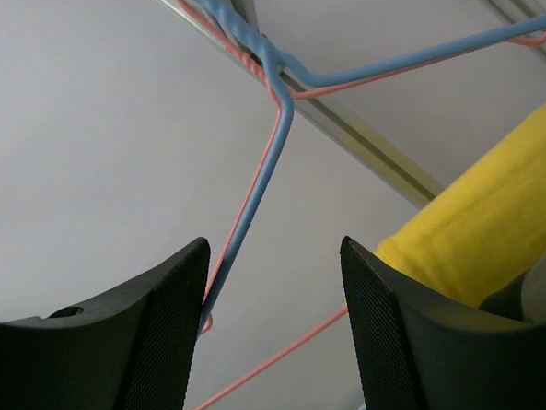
(1) Tell me how far into the scene the spot at pixel (124, 190) sits, measured from the camera.
A. 13.7 centimetres
B. 27.4 centimetres
C. 54.8 centimetres
D. 109.4 centimetres
Solution: C.
(2) Between the spot at pixel (55, 63) and the spot at pixel (200, 244), how far is it?
A. 214.0 centimetres
B. 104.4 centimetres
C. 50.9 centimetres
D. 24.8 centimetres
Solution: C.
(3) Looking at this photo, what's the depth of the spot at pixel (440, 242)?
A. 40.8 centimetres
B. 80.7 centimetres
C. 10.4 centimetres
D. 20.6 centimetres
Solution: D.
